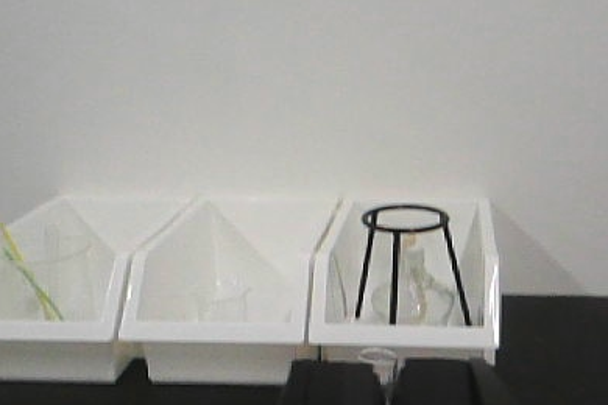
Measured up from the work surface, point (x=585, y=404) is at 0.000 m.
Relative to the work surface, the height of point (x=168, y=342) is 0.051 m.
